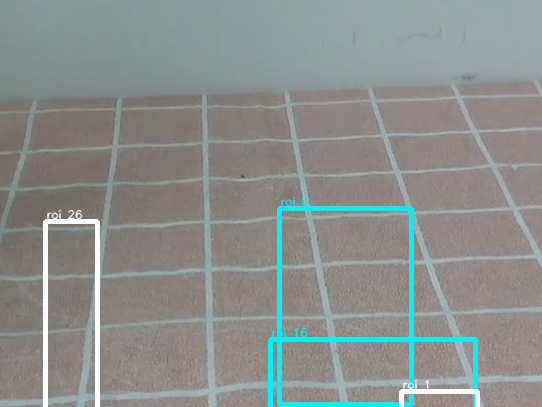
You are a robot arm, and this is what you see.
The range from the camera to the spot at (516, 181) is 60.3 centimetres.
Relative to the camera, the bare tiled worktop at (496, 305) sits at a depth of 50.0 centimetres.
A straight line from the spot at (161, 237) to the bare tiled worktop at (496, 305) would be 18.1 centimetres long.
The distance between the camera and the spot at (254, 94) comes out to 70.8 centimetres.
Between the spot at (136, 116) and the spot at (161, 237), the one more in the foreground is the spot at (161, 237).
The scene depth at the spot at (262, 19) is 69.1 centimetres.
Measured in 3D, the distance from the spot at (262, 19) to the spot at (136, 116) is 10.9 centimetres.
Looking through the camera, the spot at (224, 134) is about 64.9 centimetres away.
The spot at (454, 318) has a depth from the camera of 49.0 centimetres.
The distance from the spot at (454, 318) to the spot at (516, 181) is 14.4 centimetres.
